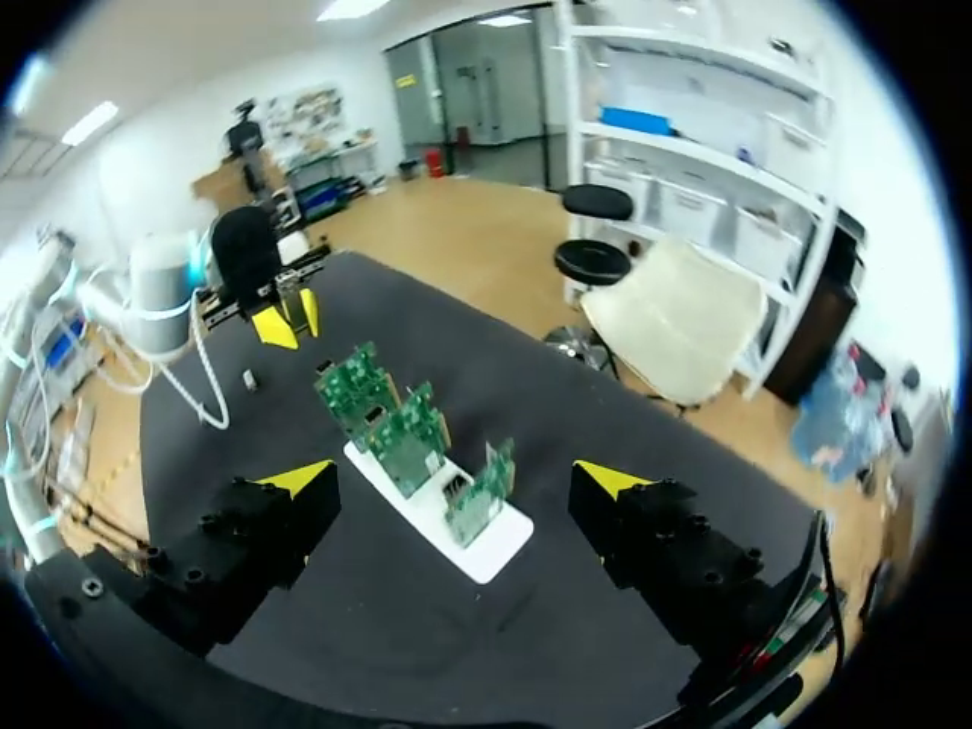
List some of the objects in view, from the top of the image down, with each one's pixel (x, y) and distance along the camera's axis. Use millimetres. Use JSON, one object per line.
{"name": "blue box", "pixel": [626, 119], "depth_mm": 881}
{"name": "red bucket", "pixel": [433, 158], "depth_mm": 3804}
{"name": "white storage bin", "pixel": [605, 173], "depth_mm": 1090}
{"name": "cardboard box", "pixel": [225, 187], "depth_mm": 2114}
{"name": "white storage bin", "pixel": [691, 214], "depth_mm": 942}
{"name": "black stool", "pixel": [586, 261], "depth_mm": 1073}
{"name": "beige chair", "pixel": [682, 321], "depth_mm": 932}
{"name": "green circuit board", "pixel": [357, 392], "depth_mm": 284}
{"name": "green circuit board", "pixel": [410, 442], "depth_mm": 248}
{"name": "green circuit board", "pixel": [473, 504], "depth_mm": 193}

